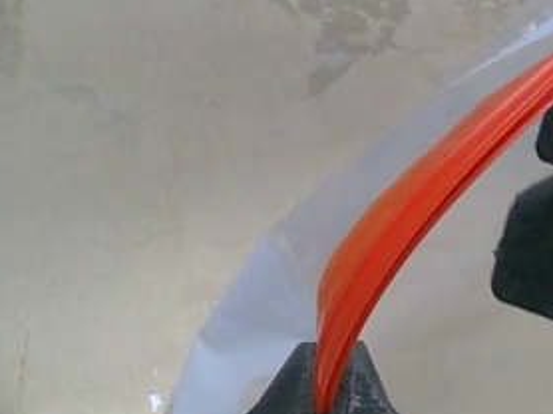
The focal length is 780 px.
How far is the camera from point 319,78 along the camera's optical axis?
0.434m

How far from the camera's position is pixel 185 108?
1.361 feet

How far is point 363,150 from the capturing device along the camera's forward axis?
42.2cm

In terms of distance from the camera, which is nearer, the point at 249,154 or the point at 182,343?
the point at 182,343

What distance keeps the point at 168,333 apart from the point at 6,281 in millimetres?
76

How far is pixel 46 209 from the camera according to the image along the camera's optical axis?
38.3cm

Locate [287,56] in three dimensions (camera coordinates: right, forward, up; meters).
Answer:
(0.007, 0.436, 0.083)

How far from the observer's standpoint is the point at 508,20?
472 mm

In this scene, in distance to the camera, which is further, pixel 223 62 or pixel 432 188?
pixel 223 62

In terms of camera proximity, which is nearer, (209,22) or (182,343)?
(182,343)

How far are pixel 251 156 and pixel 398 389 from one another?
0.141 m

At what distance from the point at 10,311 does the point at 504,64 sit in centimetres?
30.4

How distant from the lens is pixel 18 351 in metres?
0.357

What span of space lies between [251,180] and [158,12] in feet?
0.357

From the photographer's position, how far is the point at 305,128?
0.421 metres

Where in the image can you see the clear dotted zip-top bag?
(247,309)

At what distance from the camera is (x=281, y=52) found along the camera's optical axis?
0.436 m

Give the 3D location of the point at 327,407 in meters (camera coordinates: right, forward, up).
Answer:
(0.007, 0.110, -0.029)
